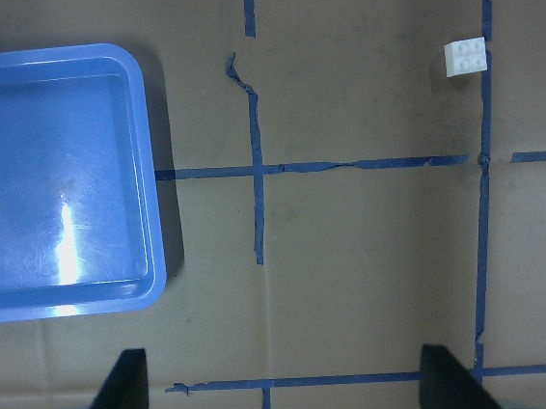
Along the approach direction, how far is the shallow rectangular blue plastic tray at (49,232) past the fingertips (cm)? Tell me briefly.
I'd say 31.7 centimeters.
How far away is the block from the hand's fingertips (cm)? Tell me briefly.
I'd put it at 38.9 centimeters.
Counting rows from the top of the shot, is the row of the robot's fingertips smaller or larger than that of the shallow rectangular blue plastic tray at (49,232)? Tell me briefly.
The row number is larger for the robot's fingertips.
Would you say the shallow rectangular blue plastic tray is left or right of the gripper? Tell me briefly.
Looks like left.
